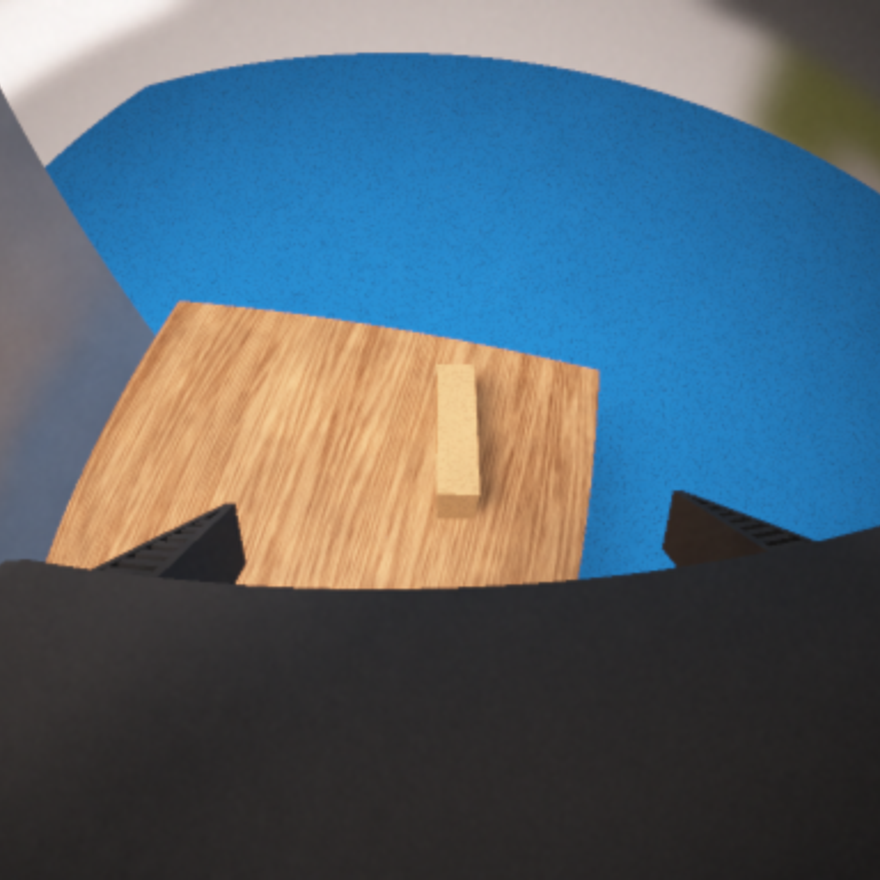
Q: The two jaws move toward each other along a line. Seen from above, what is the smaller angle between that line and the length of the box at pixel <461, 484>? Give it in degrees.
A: 88
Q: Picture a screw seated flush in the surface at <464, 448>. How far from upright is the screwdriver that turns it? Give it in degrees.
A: 0
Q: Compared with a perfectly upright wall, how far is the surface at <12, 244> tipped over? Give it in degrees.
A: 0
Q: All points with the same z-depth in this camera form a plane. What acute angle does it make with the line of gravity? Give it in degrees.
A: 63
